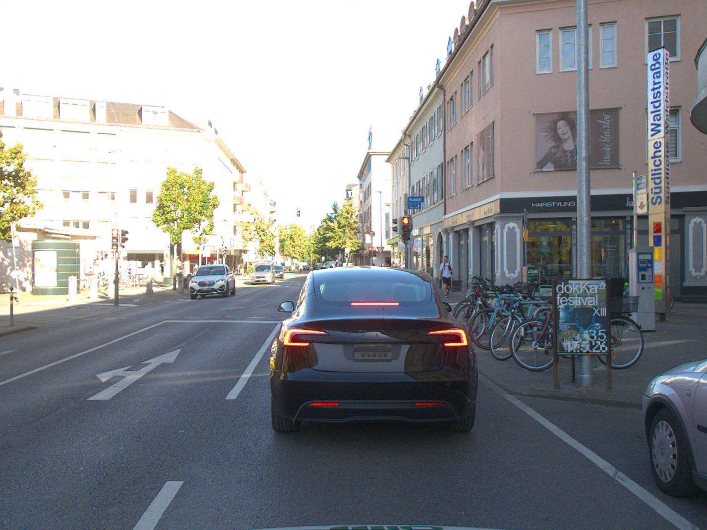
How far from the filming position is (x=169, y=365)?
10822 mm

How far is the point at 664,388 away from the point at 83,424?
16.9ft

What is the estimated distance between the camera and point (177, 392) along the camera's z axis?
8.44m

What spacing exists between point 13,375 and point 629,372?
339 inches

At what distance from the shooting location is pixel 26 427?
6.72 m

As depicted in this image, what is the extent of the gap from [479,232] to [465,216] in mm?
1977

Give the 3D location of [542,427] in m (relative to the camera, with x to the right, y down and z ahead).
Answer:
(1.77, 1.45, 6.68)

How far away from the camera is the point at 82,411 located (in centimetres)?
747

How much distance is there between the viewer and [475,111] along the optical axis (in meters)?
32.0

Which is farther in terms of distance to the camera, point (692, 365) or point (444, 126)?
point (444, 126)

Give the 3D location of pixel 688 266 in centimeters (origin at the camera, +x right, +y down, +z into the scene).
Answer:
(1190, 6, 2540)

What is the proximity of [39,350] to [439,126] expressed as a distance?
106 ft

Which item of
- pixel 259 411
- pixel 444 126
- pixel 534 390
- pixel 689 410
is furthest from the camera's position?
pixel 444 126

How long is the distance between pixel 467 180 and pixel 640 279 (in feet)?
66.1

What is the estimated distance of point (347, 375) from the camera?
568cm

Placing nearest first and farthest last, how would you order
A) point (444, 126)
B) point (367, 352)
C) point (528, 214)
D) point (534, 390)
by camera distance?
1. point (367, 352)
2. point (534, 390)
3. point (528, 214)
4. point (444, 126)

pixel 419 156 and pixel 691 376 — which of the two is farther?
pixel 419 156

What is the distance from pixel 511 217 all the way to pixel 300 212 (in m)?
39.0

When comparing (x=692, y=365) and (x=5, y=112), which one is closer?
(x=692, y=365)

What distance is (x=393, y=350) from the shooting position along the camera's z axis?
5.76 metres

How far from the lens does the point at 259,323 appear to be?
18005 millimetres

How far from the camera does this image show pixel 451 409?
5701 mm

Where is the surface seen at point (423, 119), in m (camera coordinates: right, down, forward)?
(4.73, -9.32, 48.08)
